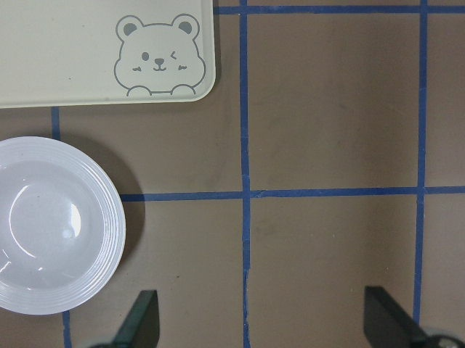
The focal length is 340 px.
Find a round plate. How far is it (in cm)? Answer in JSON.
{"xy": [63, 225], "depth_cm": 44.8}
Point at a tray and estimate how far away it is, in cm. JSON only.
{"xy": [73, 52], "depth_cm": 43.0}
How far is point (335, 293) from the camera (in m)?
0.48
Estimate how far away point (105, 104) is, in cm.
43.9
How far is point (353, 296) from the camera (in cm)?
47.8
